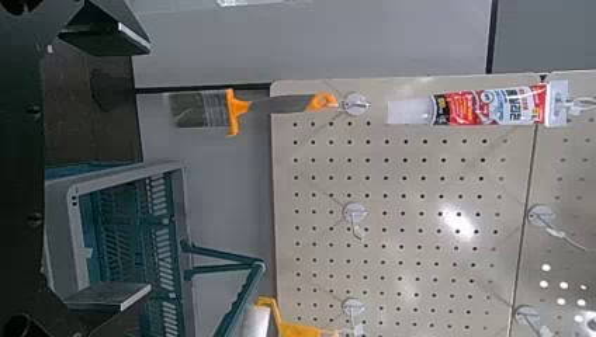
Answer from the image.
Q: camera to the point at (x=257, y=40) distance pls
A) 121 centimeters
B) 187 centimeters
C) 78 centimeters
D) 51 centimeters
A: D
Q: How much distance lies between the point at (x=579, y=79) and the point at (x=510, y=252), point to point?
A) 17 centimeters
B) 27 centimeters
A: B
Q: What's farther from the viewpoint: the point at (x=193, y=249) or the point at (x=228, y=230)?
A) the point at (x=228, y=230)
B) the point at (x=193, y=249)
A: A
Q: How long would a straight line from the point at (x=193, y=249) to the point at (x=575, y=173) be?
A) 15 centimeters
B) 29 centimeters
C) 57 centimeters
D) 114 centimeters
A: C
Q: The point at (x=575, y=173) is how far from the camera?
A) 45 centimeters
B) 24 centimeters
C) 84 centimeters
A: A
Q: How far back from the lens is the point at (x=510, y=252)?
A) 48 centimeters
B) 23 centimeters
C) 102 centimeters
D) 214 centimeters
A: A
